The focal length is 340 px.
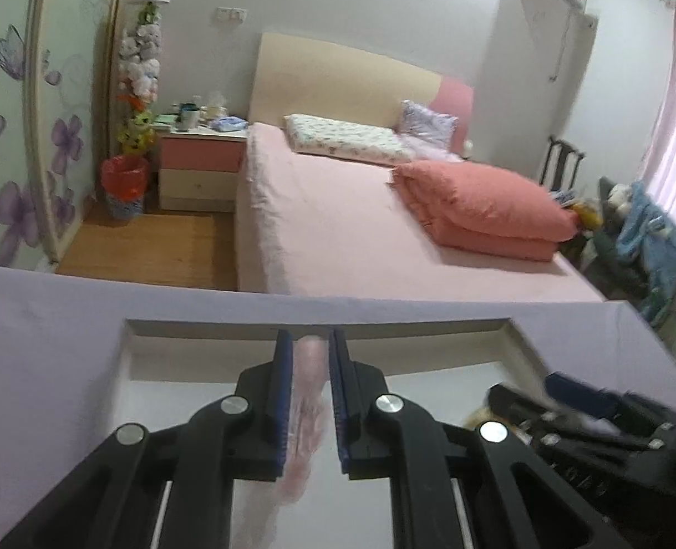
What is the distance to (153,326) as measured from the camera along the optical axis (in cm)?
19.3

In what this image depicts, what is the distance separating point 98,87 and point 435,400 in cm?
205.7

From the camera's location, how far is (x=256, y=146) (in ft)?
4.98

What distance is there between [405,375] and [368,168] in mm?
1487

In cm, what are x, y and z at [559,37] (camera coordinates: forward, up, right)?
(188.4, 193.6, 194.6)

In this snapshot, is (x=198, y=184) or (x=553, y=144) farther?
(x=553, y=144)

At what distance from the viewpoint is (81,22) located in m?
0.87

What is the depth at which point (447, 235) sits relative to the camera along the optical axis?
3.787ft

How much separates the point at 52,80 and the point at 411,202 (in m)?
1.59

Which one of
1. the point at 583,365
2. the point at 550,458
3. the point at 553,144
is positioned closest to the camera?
the point at 550,458

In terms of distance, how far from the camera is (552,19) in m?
1.77

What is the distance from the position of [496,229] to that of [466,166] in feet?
1.06

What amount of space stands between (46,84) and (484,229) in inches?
68.96

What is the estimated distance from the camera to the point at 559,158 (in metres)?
2.09

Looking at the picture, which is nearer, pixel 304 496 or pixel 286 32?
pixel 304 496

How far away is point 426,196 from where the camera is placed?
1.28m

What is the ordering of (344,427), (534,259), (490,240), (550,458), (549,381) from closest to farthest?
(344,427) → (550,458) → (549,381) → (490,240) → (534,259)

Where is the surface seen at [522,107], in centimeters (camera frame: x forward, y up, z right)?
(222.4, 131.2, 153.0)

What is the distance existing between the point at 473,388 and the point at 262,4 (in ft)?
6.69

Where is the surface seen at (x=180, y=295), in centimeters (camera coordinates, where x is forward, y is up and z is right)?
(25.9, -1.8, -12.9)

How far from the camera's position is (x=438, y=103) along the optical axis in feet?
6.53

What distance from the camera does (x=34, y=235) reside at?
0.95m
